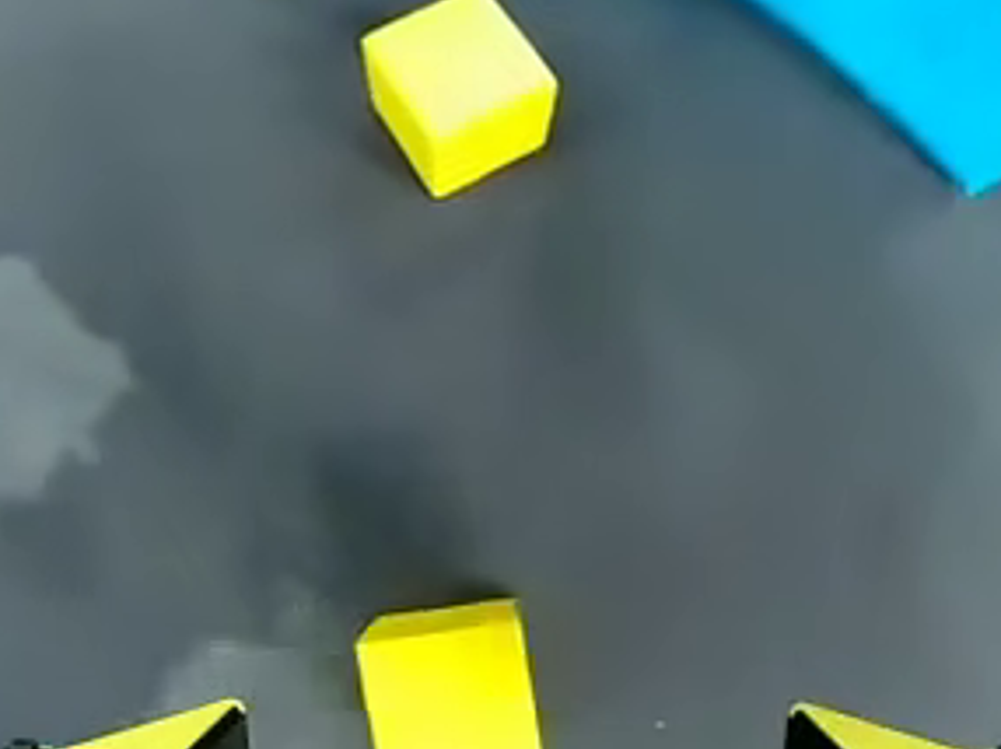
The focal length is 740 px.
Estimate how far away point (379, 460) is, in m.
0.158
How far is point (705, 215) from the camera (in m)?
0.167
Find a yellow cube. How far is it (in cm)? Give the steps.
Pixel: (449, 694)
Edge pixels: (365, 711), (535, 687)
Size in pixels = sqrt((535 - 365)^2 + (711 - 687)^2) = 172 px
True size: about 3.0 cm
Distance from the camera = focal length * true size / size in pixels = 740 * 3.0 / 172 = 12.9 cm
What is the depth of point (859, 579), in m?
0.163
